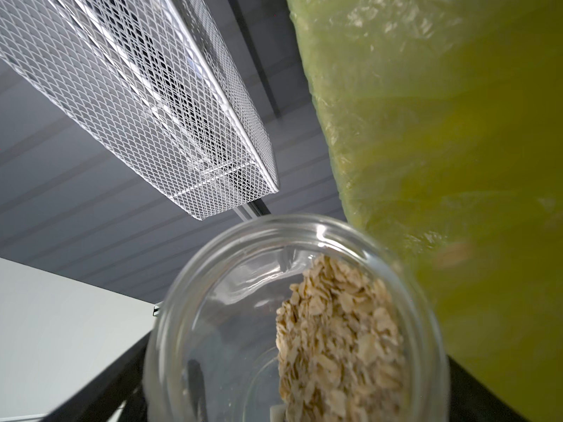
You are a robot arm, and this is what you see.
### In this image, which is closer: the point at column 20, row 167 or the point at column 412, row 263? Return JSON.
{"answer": "point at column 412, row 263"}

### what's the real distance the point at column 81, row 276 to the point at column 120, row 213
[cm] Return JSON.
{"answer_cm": 27.0}

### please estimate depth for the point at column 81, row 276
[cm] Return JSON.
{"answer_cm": 58.1}

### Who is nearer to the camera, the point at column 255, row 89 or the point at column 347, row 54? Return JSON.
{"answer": "point at column 347, row 54"}

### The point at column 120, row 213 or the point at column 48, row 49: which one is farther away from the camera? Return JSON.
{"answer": "point at column 120, row 213"}

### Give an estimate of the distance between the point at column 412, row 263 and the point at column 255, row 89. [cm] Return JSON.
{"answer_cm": 26.5}

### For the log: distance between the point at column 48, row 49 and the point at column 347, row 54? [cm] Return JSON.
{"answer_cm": 18.8}

